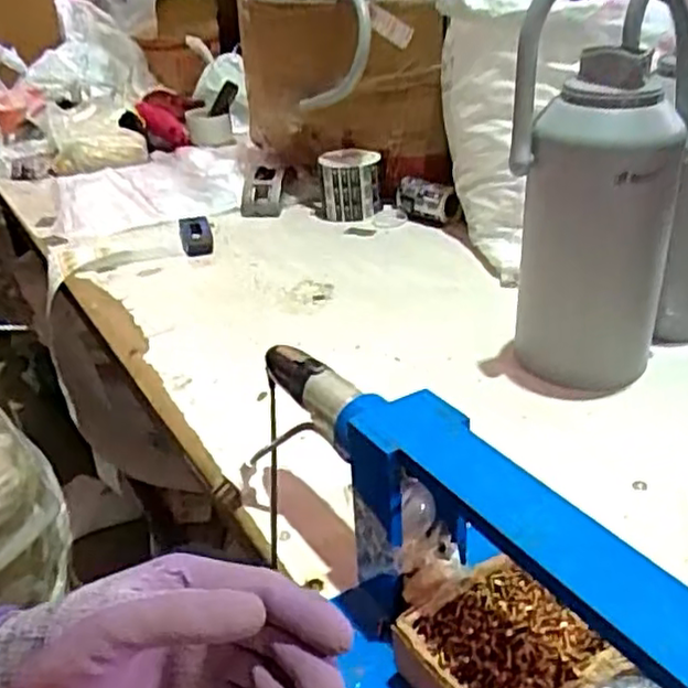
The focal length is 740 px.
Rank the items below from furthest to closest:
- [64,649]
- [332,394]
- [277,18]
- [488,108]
[277,18] > [488,108] > [332,394] > [64,649]

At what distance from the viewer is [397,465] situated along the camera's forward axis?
0.49 metres

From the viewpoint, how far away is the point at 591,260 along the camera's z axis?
2.658ft

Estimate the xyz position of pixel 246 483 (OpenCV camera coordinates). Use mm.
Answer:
(-92, 133, 705)

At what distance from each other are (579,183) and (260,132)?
0.97 meters

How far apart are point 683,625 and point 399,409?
0.791ft

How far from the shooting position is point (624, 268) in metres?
0.80

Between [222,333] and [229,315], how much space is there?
48 mm

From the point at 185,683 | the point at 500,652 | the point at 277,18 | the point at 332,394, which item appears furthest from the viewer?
the point at 277,18

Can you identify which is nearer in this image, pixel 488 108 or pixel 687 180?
pixel 687 180

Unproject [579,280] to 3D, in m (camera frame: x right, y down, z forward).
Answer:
(0.268, -0.072, 0.829)

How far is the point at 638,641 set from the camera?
338 millimetres

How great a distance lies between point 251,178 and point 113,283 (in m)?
0.38

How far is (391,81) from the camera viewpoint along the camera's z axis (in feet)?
4.09

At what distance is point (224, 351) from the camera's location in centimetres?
100.3

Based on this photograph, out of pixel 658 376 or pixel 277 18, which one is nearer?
pixel 658 376

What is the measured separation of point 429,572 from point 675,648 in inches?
8.70

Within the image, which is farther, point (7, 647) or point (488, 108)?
point (488, 108)

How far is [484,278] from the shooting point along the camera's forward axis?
1094 millimetres

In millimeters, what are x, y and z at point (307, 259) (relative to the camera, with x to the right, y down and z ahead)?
(-58, -134, 1209)

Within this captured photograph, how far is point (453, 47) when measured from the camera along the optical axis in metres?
1.17

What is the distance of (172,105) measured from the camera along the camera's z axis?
1871 mm

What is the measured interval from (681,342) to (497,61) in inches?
17.74
